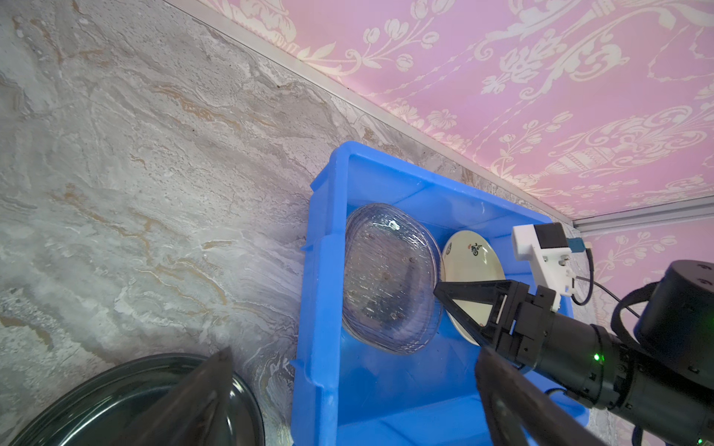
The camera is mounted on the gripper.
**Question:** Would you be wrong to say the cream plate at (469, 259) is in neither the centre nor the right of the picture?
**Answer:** yes

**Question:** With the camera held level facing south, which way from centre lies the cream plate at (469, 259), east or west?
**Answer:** west

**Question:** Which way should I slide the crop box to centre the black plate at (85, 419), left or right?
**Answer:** left

